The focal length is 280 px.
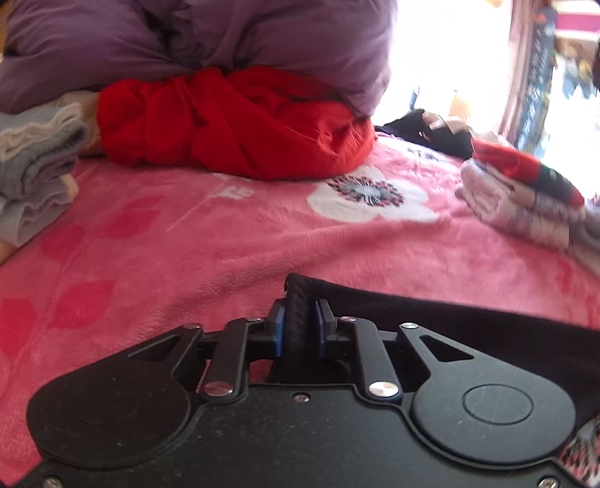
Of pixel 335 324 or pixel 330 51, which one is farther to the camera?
pixel 330 51

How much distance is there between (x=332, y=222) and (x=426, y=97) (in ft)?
10.606

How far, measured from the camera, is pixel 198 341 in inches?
3.37

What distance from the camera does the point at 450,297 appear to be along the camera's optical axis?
8.06 inches

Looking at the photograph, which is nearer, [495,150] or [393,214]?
[393,214]

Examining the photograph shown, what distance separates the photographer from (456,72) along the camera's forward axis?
2.384 meters

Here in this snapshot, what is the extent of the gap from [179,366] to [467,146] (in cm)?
96.7

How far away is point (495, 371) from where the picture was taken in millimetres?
57

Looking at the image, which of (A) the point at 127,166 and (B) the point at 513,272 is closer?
(B) the point at 513,272

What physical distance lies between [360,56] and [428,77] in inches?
120.63

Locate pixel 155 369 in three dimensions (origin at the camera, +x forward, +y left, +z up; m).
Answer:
(0.062, 0.039, -0.034)

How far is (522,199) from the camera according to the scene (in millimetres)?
313

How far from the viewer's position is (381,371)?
0.066m

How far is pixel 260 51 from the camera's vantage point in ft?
1.050

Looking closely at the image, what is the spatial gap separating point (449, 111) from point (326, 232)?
3394mm

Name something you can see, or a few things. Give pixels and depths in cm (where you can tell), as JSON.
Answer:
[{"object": "pink blanket", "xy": [224, 244], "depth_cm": 21.1}, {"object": "purple duvet", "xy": [224, 33], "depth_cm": 30.0}, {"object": "crumpled red garment", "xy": [232, 120], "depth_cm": 30.7}, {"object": "black garment", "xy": [468, 330]}]

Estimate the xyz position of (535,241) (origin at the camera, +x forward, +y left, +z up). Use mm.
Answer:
(332, -376, 1)

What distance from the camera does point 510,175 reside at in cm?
31.9
